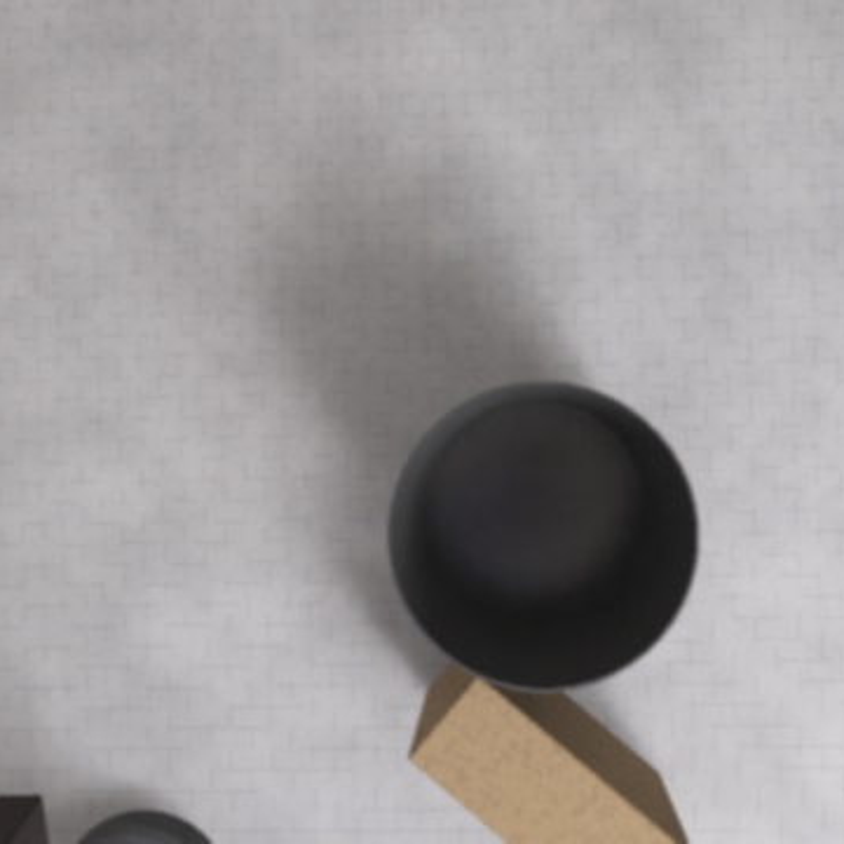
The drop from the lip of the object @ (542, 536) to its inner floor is 98 mm.
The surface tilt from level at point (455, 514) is 0 deg.
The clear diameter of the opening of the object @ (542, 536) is 115 mm.
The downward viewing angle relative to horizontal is 84 deg.
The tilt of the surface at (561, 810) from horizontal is 0 deg.
